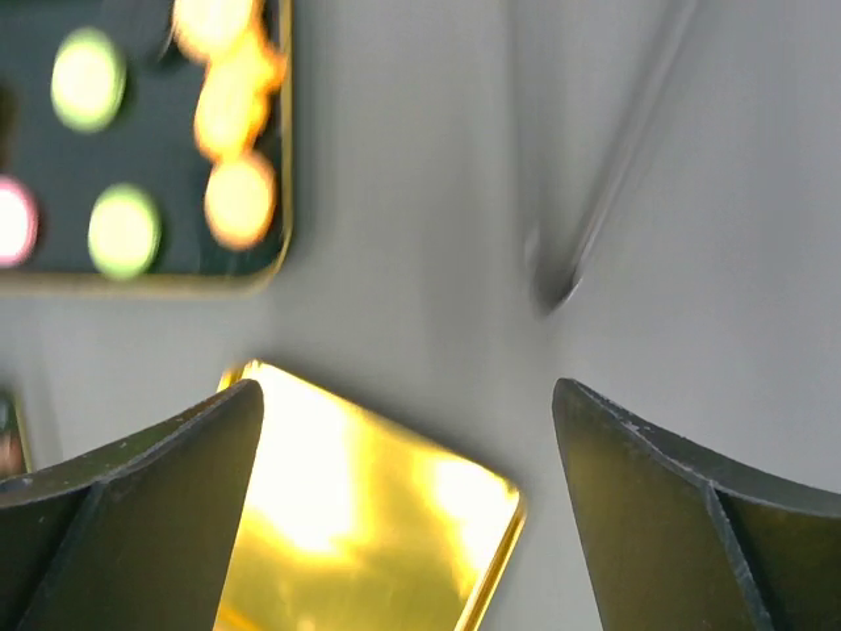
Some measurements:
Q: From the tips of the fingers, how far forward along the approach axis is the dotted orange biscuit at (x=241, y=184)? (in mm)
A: About 148 mm
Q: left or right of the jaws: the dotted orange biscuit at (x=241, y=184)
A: Left
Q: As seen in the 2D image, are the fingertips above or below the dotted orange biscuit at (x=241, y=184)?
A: Below
